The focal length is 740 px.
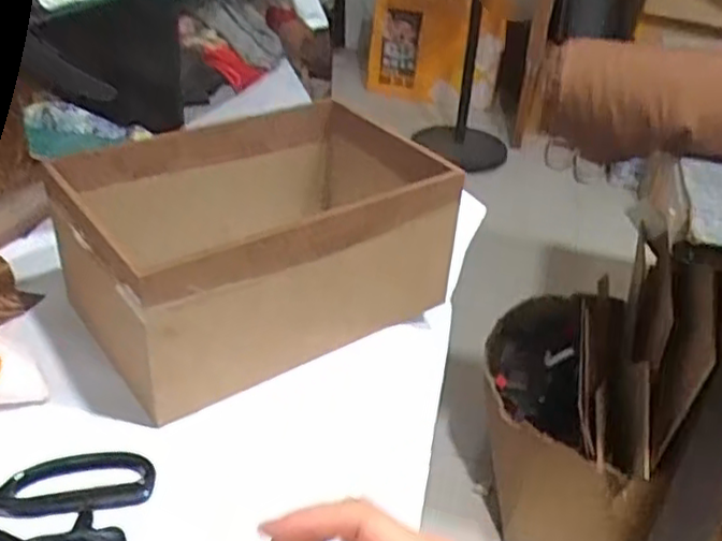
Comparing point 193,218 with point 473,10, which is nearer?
point 193,218

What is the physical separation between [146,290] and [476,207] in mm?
458

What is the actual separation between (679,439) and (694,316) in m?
0.231

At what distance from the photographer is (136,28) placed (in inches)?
51.49

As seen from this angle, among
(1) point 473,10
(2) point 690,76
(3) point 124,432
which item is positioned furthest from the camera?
(1) point 473,10

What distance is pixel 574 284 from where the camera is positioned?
2.080 m

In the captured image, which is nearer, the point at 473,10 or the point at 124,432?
the point at 124,432

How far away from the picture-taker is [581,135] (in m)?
0.949

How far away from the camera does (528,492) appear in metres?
1.233

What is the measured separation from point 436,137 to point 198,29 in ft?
3.470

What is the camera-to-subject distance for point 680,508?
113.3 centimetres

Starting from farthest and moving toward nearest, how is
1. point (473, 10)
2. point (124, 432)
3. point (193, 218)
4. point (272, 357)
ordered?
1. point (473, 10)
2. point (193, 218)
3. point (272, 357)
4. point (124, 432)

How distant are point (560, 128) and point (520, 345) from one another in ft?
1.704

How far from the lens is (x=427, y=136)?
2401mm

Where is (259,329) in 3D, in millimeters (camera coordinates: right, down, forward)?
(-70, 41, 511)

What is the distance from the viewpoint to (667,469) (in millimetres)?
1089

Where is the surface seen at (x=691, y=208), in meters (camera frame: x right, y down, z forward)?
(0.346, -0.065, 0.774)

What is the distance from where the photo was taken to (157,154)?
22.05 inches

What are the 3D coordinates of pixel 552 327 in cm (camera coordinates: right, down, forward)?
(35.3, 10.6, 136.1)

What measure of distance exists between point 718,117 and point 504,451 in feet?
2.129

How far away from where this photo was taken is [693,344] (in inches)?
37.38

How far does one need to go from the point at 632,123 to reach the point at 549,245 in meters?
1.177

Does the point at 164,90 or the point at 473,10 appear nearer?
the point at 164,90
